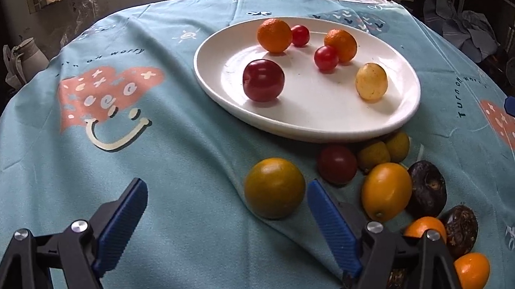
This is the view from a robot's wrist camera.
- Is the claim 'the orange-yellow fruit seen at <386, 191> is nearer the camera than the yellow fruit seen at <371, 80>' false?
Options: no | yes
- no
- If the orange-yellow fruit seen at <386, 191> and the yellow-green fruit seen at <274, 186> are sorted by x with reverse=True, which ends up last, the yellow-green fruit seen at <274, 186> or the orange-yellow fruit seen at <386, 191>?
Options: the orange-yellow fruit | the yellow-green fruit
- the yellow-green fruit
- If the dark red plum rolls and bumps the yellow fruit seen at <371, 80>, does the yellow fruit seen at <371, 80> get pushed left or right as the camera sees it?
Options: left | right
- right
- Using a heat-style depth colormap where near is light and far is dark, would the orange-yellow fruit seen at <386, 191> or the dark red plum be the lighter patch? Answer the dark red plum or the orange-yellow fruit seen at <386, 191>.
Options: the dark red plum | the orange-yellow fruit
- the orange-yellow fruit
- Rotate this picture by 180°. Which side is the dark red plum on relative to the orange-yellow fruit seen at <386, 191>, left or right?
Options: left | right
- right
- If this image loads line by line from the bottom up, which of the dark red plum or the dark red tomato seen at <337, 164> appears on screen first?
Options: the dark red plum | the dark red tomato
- the dark red tomato
